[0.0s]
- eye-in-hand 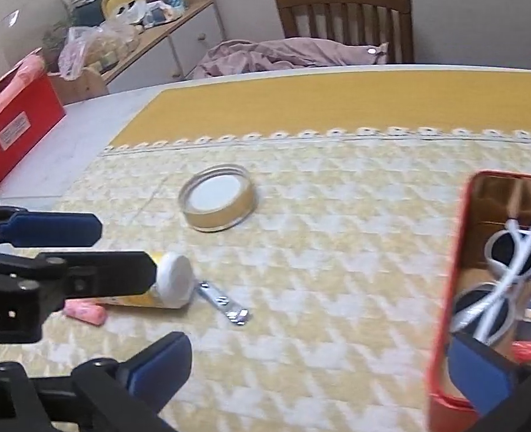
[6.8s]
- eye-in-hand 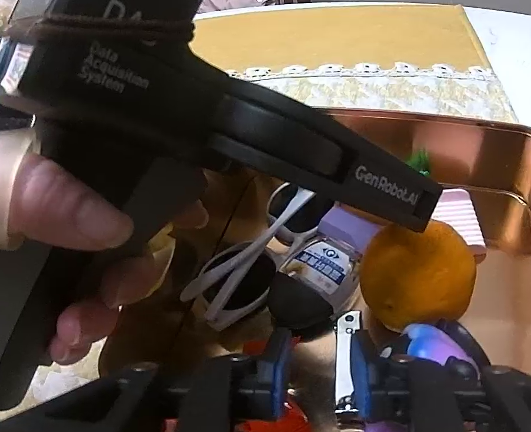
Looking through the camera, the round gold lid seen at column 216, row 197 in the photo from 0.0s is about 16.7 inches away.
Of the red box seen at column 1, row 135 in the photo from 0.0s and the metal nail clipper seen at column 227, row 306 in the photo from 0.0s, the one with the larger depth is the red box.
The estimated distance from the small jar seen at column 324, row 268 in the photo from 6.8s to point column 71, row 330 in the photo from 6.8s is 5.0 inches.
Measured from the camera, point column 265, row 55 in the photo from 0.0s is 43.6 inches away.
